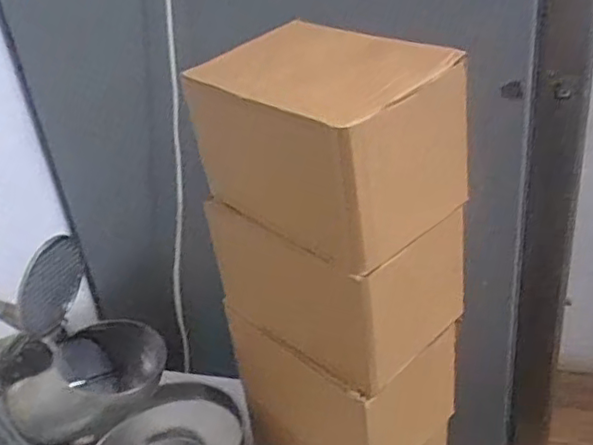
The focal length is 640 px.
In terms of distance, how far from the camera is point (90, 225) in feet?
3.48

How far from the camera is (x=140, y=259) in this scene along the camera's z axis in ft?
3.57

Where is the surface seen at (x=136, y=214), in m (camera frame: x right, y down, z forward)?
(-0.257, -0.013, 1.026)

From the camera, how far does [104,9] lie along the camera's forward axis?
0.89 m

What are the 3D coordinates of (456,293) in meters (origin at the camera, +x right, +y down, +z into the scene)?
(0.152, 0.067, 0.605)

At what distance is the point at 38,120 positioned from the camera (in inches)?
38.81

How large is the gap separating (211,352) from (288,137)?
1.939 ft

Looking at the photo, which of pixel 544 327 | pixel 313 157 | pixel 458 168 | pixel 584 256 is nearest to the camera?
pixel 313 157

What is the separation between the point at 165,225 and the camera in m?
1.03

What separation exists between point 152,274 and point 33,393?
16.95 inches

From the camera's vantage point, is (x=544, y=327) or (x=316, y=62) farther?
(x=544, y=327)

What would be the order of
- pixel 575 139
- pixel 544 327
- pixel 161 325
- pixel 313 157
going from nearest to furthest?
pixel 313 157
pixel 575 139
pixel 544 327
pixel 161 325

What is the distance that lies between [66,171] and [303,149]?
664 millimetres

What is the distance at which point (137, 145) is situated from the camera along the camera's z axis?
91.9cm

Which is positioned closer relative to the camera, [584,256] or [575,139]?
[575,139]

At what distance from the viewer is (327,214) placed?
0.48 metres

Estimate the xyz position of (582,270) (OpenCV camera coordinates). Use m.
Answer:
(0.867, 0.145, 1.926)

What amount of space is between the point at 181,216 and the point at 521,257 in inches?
20.09

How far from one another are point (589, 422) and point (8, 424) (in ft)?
5.82

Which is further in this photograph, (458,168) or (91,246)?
(91,246)

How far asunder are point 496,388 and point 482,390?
2.3 cm

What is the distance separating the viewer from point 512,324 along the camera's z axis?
1.01m

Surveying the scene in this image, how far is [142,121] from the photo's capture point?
2.887ft
